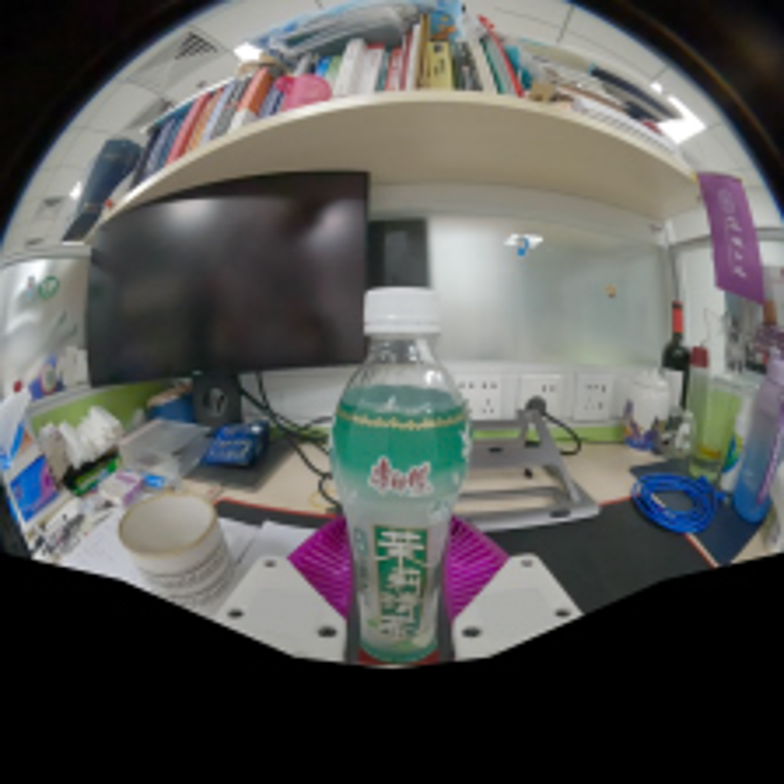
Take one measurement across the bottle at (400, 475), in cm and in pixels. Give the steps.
Physical span ≈ 4.4 cm
Endpoints: (334, 464), (459, 485)
Apparent span = sqrt((459 - 334)^2 + (485 - 464)^2) = 127 px
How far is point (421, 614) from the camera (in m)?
0.12
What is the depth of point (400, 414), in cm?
9.5
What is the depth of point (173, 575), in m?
0.12
